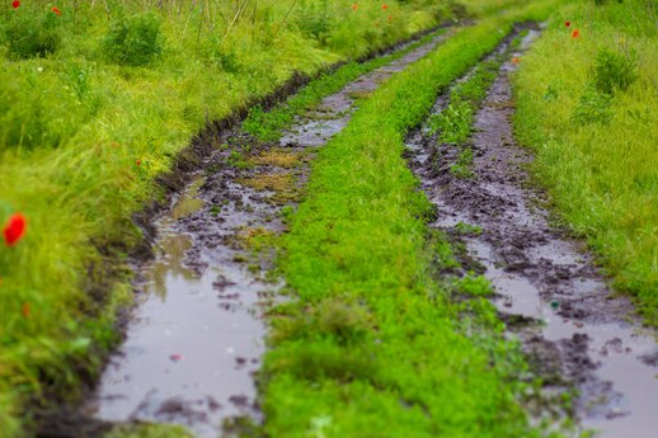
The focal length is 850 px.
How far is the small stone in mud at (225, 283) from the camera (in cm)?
708.2
